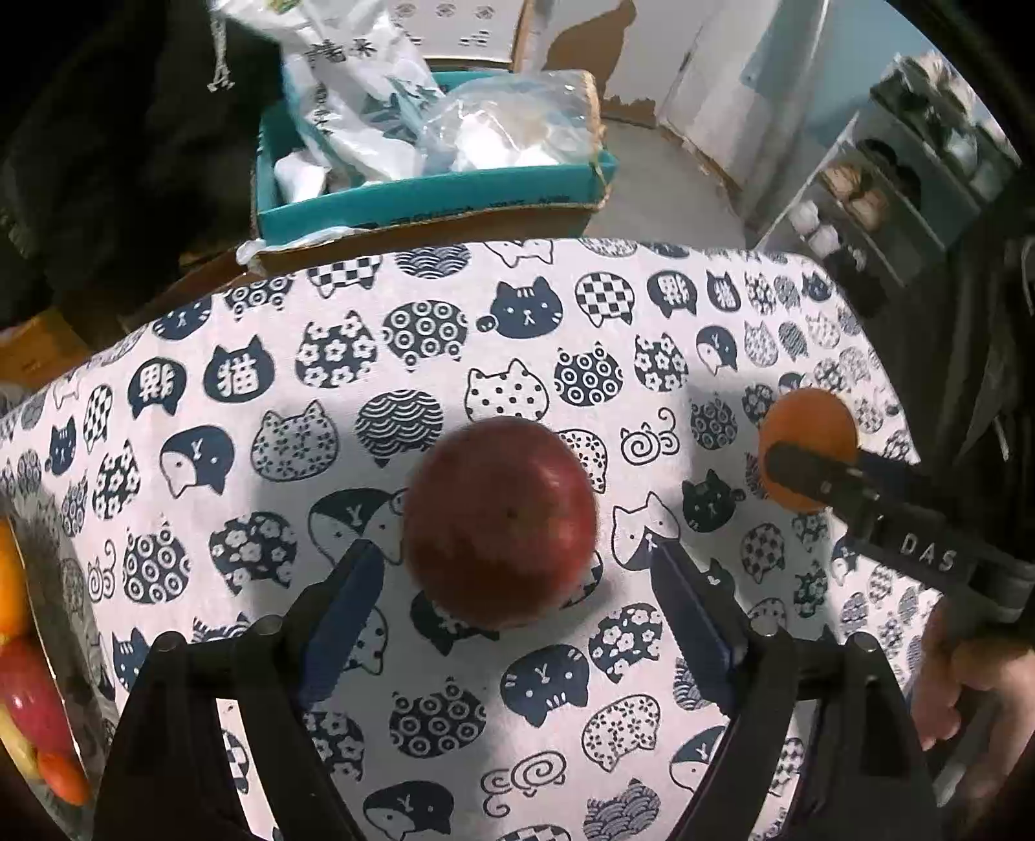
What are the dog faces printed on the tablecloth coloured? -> The printed faces are cats rather than dogs, and they are dark navy and white.
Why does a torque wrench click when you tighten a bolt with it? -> The click tells you that the set tightening torque has been reached.
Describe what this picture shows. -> A gripper with dark fingers is over a round red fruit on a patterned cloth, while a hand holds another gripper around an orange fruit at the right, with an open teal box behind the table.
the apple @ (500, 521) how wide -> 6.5 centimeters
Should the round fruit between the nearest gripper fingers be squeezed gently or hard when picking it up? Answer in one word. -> Gently
